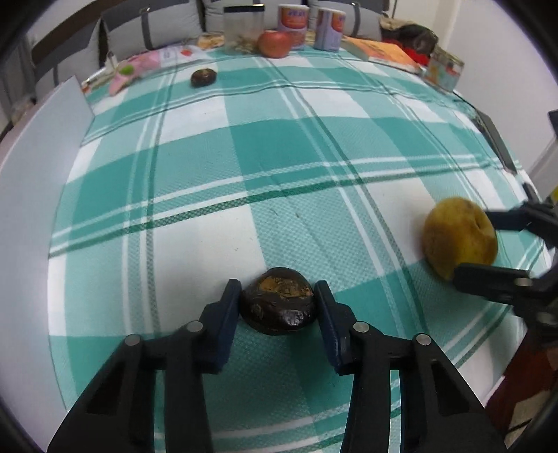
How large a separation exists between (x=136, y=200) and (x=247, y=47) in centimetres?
39.6

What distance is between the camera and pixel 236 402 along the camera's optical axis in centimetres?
9.3

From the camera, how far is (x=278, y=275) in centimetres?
11.3

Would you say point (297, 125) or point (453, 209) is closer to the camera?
point (453, 209)

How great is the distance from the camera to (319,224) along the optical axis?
0.149 m

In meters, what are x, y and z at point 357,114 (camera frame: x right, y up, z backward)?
(0.100, 0.143, -0.223)

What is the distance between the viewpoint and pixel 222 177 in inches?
6.50

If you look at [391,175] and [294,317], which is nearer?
[294,317]

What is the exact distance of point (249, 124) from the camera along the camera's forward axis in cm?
20.0

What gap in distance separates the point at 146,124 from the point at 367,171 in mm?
255

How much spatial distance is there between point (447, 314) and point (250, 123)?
24.7 centimetres

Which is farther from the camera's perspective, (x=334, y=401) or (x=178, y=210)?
(x=178, y=210)

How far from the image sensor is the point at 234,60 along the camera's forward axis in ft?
1.009

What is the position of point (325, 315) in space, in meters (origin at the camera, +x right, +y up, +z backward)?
(0.022, -0.038, -0.089)

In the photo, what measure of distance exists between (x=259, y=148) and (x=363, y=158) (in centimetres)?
9.7

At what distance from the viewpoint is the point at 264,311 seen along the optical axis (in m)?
0.097

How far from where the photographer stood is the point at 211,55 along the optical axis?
328 millimetres

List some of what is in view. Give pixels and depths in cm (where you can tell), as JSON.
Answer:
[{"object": "dark fruit", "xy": [279, 305], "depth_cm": 9.8}, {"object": "green-and-white checked cloth", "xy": [279, 146], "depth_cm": 18.4}, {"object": "clear container", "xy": [243, 28]}]
